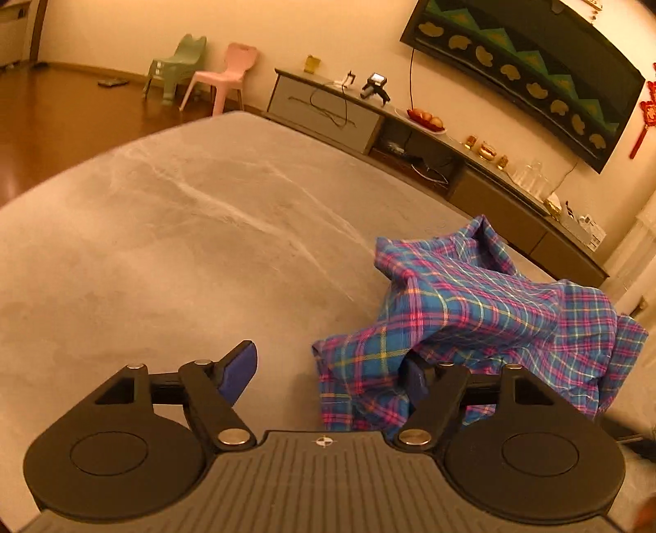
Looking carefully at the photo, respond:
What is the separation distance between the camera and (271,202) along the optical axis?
14.72 inches

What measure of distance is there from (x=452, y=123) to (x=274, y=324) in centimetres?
186.6

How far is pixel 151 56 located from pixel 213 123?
96.50 inches

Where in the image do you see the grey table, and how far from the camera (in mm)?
[164,246], 259 mm

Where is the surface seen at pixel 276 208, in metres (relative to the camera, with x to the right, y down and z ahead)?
(-0.064, -0.085, 0.370)

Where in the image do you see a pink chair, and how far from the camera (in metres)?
(226,76), 1.684 metres

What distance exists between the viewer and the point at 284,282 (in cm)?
28.4

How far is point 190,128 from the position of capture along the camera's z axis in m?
0.46

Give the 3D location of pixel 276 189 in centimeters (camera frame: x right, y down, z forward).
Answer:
(-7.0, -11.9, 40.3)

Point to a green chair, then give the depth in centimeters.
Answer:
(176, 66), 161.3 centimeters

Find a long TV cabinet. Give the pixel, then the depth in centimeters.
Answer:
(410, 135), 160.6 centimeters

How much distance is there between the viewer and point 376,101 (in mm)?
1523

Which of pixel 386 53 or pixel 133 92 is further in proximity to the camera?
pixel 133 92

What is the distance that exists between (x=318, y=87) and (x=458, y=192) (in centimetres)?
94.7

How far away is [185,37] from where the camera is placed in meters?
1.62

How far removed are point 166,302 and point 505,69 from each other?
192.2 centimetres

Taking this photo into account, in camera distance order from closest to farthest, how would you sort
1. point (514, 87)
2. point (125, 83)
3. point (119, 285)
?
point (119, 285) < point (514, 87) < point (125, 83)

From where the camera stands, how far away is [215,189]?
353 mm

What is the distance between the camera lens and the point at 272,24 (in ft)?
5.02

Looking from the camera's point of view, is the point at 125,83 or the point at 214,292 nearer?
the point at 214,292

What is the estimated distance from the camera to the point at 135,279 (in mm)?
222

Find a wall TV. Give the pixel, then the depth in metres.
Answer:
(533,70), 1.147 metres
